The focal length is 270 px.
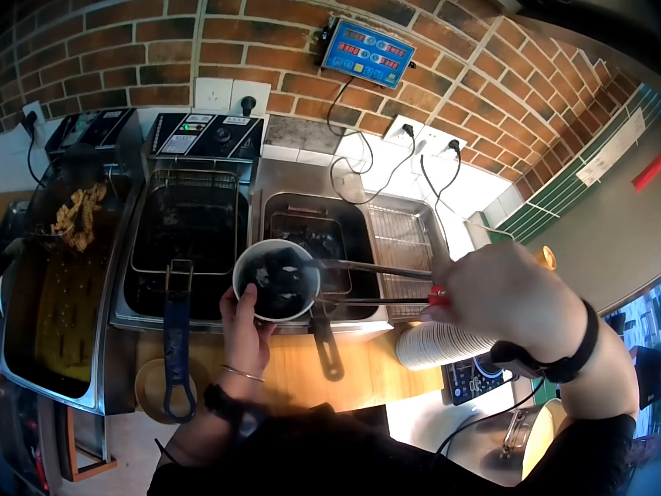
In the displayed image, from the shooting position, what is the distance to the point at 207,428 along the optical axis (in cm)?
24.8

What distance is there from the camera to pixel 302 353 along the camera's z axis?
60.3 centimetres

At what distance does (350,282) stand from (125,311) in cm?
46.9

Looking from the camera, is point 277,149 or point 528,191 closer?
point 277,149

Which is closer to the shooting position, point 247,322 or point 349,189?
point 247,322

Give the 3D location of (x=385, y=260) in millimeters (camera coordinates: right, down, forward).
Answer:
(177, 42, 858)

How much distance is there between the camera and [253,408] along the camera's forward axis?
272 millimetres

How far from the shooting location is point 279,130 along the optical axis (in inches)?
25.28

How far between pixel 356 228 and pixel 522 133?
66.4 cm

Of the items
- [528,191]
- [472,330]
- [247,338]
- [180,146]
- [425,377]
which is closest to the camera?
[472,330]

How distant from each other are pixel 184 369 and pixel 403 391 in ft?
1.872

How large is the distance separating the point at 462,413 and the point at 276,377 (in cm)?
59.4

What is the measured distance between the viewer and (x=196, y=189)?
0.550 meters

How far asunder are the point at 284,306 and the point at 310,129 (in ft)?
1.558

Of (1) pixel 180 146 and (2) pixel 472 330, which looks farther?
(1) pixel 180 146

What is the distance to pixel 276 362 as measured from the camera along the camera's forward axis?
23.05 inches

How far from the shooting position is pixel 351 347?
25.86 inches

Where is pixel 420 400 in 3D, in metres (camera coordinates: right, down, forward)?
(0.256, 0.432, 0.644)

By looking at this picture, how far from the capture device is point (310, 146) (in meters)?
0.703

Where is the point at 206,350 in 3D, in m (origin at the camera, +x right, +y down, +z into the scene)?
(-0.279, 0.229, 0.525)

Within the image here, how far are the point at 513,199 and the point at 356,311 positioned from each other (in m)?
0.825

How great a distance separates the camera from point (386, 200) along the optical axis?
927 mm

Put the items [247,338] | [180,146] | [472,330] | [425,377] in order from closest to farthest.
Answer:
[472,330], [247,338], [180,146], [425,377]
